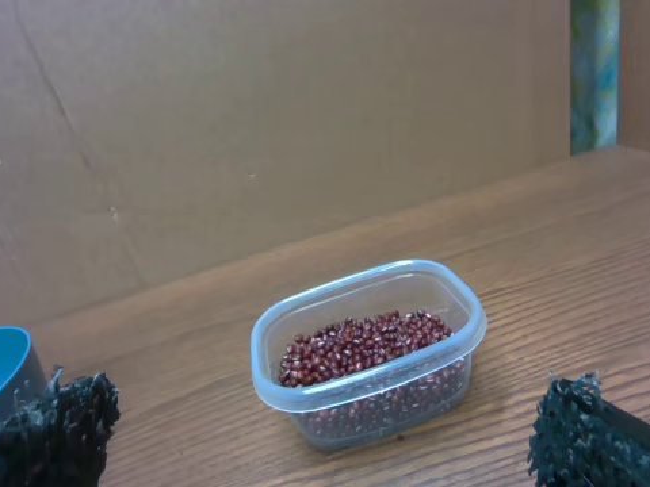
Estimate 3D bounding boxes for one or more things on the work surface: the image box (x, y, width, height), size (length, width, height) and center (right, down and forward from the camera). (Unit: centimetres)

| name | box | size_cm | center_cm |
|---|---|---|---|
| clear plastic container | [251, 260, 237, 190] | [15.4, 11.6, 7.4] | [3.4, 8.6, 32.1] |

